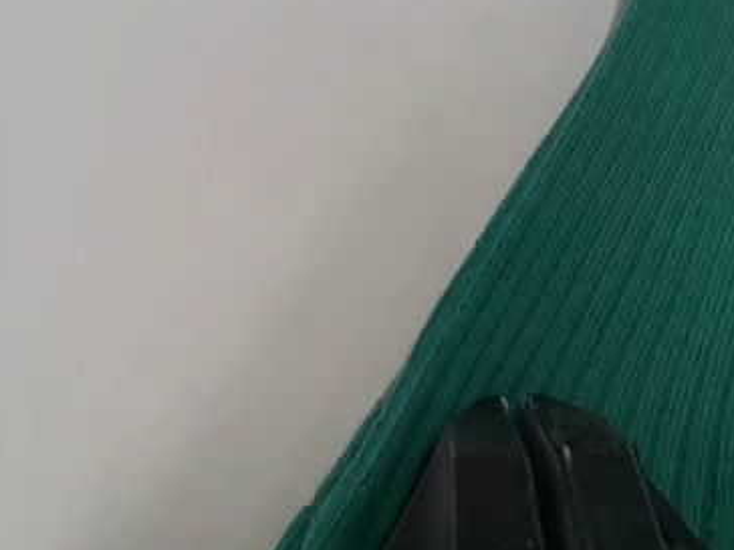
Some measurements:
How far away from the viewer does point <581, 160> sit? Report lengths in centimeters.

I'd estimate 11.9 cm.

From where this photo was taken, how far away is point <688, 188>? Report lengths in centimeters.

Maybe 11.9 cm.

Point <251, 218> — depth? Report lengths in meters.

0.122 m, roughly.

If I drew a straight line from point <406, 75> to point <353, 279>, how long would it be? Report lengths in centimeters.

roughly 4.3 cm

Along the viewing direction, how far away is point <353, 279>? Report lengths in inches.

4.7 in or so.

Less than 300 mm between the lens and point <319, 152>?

yes

